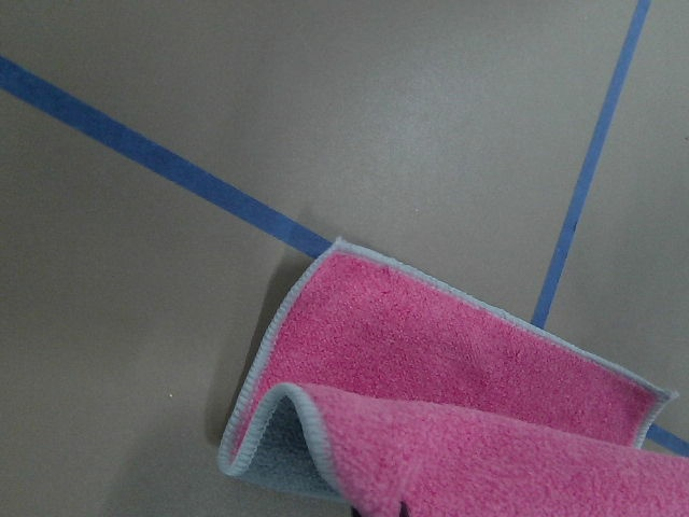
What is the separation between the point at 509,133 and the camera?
26.5 centimetres

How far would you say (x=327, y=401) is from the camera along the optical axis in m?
0.167

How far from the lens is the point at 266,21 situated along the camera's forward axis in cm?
20.9

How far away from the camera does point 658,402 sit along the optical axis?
0.312 m

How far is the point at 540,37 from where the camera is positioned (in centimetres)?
27.5

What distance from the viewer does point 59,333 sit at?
0.580 ft

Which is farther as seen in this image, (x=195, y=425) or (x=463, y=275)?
(x=463, y=275)

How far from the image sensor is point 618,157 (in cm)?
30.1

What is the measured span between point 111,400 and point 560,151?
25.5 cm

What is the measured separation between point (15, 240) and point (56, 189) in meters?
0.022

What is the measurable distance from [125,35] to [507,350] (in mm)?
223

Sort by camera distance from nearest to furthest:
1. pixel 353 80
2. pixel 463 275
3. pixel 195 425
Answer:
pixel 195 425 → pixel 353 80 → pixel 463 275

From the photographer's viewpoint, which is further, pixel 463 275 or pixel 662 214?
pixel 662 214

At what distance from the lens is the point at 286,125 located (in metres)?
0.213

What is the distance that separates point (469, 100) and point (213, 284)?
0.157 meters

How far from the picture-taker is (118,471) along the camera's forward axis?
0.184m

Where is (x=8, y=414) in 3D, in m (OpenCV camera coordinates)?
(-0.115, 0.053, 0.170)

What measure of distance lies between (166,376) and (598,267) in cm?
24.3

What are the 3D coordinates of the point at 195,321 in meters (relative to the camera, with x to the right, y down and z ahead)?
(-0.059, 0.024, 0.197)

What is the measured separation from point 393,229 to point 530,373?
11.0 cm

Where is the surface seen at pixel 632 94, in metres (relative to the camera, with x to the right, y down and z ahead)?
(0.178, -0.103, 0.307)

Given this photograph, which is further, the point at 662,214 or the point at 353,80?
the point at 662,214

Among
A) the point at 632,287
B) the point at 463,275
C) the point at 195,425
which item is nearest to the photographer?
the point at 195,425
